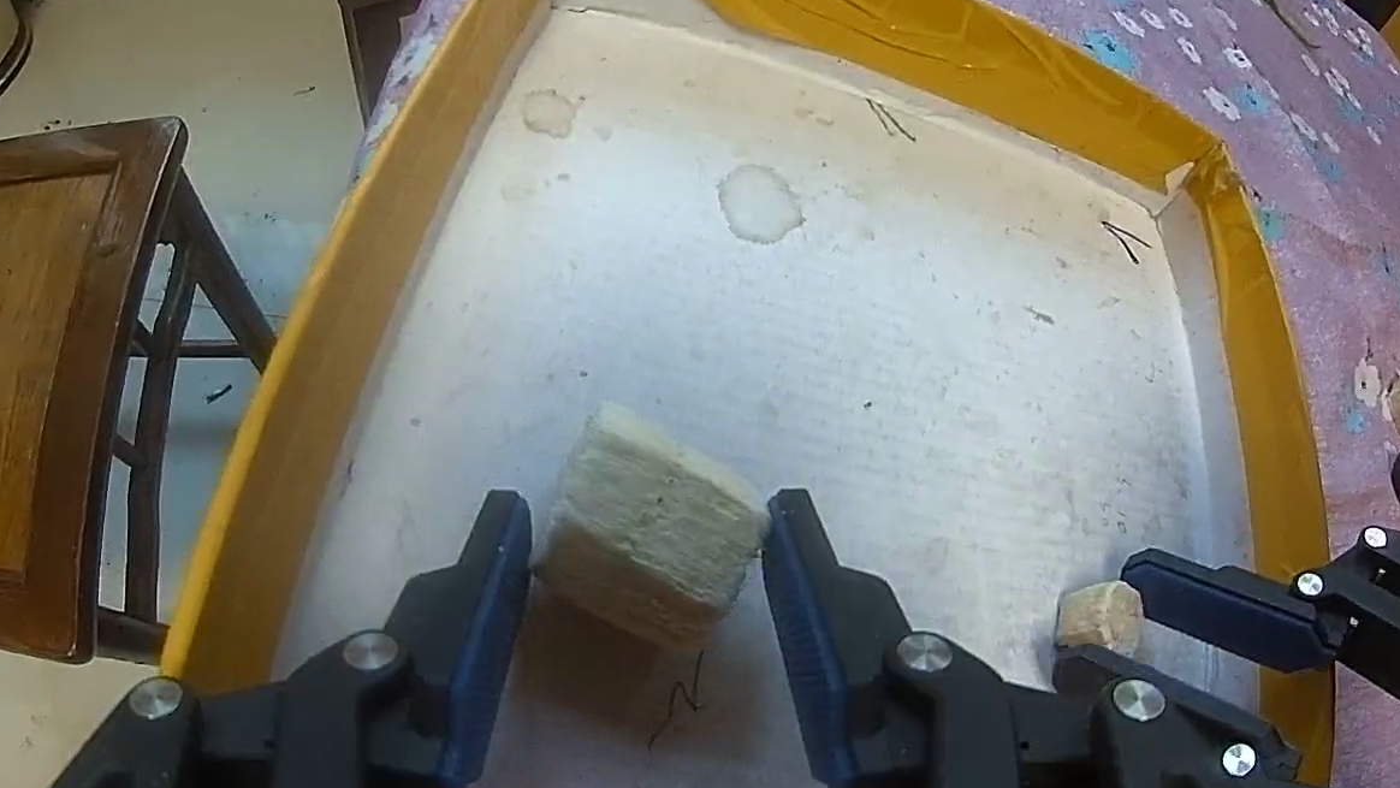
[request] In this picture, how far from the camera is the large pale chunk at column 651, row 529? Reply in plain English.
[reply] Seen from the camera, the large pale chunk at column 651, row 529 lies at a depth of 10.9 cm.
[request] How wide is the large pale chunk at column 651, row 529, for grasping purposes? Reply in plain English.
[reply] Side to side, the width of the large pale chunk at column 651, row 529 is about 3.2 cm.
